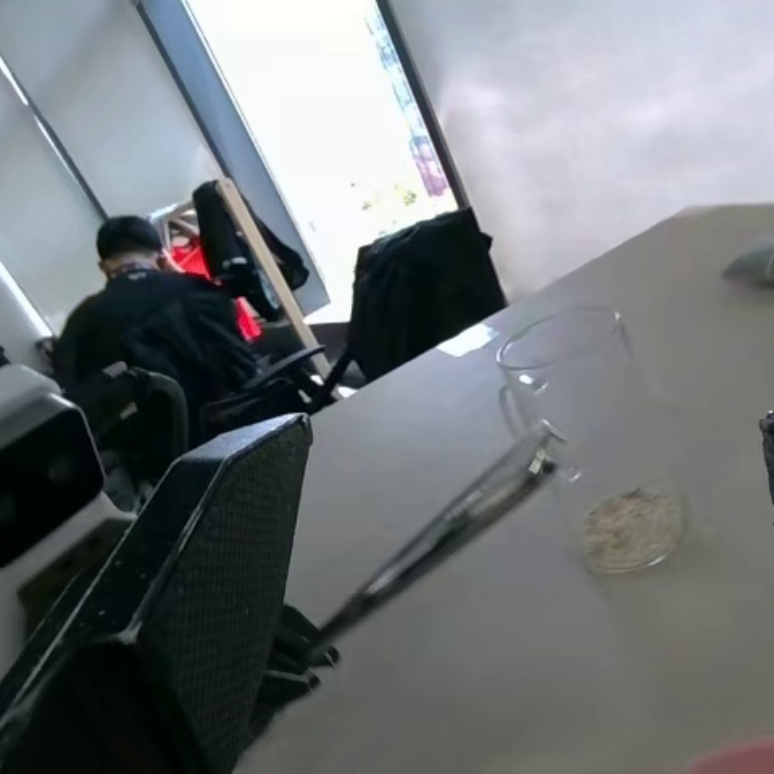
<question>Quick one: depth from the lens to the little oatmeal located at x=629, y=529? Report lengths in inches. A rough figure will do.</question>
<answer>14</answer>
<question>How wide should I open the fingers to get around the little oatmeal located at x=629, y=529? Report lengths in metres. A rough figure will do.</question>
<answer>0.04</answer>
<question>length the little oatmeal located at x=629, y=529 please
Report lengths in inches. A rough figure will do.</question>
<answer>2</answer>
